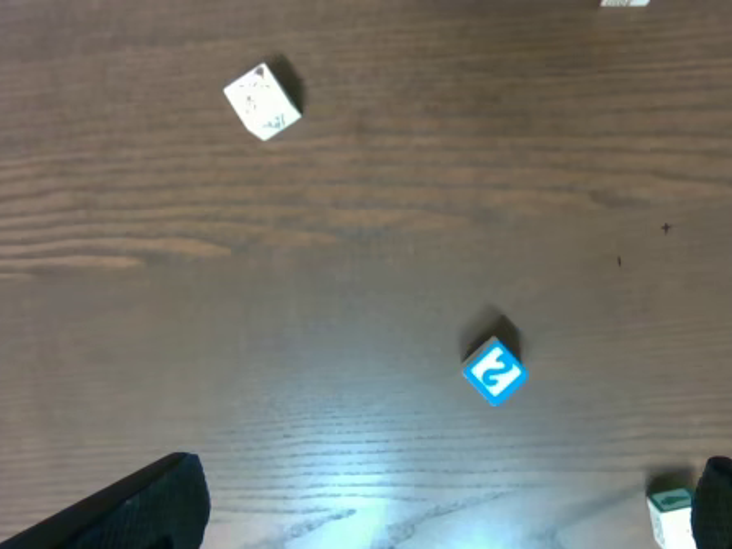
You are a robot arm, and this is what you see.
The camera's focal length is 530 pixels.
The blue diamond at (493, 369) left of the gripper? (Y/N)
N

Along the approach direction, how far is the blue diamond at (493, 369) past the fingertips in millimetres?
202

